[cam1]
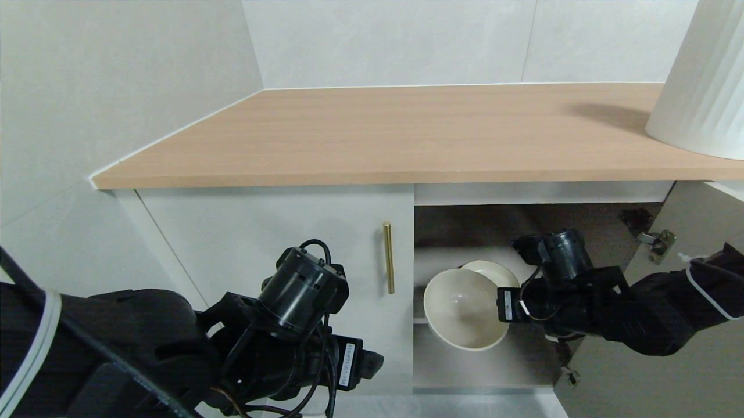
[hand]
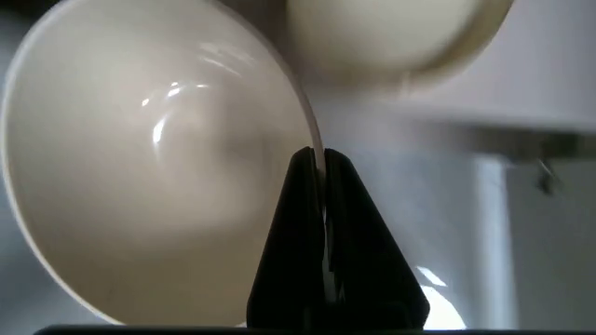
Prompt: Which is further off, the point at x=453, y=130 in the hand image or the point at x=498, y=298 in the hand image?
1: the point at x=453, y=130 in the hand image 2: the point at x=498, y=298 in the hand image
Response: 2

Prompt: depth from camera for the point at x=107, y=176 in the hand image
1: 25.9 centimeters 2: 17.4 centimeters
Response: 2

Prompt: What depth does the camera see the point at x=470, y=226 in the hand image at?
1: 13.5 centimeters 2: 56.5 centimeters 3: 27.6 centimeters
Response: 2

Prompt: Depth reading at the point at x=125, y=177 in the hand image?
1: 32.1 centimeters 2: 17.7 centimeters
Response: 2

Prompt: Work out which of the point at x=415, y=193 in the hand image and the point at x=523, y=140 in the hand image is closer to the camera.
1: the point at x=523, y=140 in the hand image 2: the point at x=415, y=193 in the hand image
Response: 1

